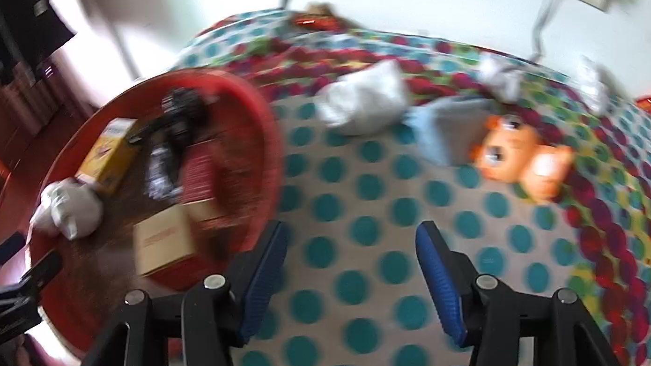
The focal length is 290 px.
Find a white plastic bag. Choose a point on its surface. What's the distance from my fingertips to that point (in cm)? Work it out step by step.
Where the fingertips would meet: pixel (352, 228), depth ≈ 12.9 cm
White plastic bag: pixel (366, 101), depth ≈ 23.4 cm
Ahead = object depth - fingertip depth = 23.4 - 12.9 = 10.5 cm
Right of the fingertips ≈ 1.3 cm
Down from the fingertips ≈ -7.6 cm
Distance = sqrt(ahead^2 + right^2 + down^2) = sqrt(10.5^2 + 1.3^2 + (-7.6)^2) = 13.0 cm
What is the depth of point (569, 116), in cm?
26.8
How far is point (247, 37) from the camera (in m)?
0.36
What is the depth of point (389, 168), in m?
0.24
